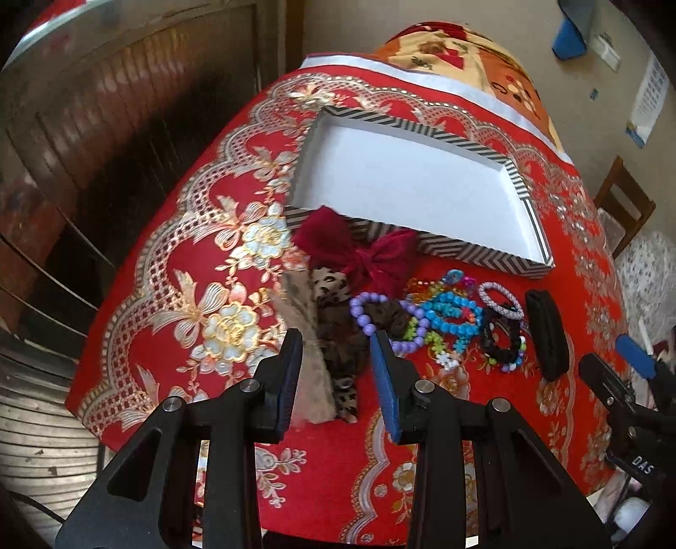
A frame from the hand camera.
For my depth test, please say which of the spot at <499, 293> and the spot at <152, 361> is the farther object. spot at <499, 293>
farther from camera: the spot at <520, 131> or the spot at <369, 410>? spot at <520, 131>
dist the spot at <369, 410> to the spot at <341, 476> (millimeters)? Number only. 63
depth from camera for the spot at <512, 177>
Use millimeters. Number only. 336
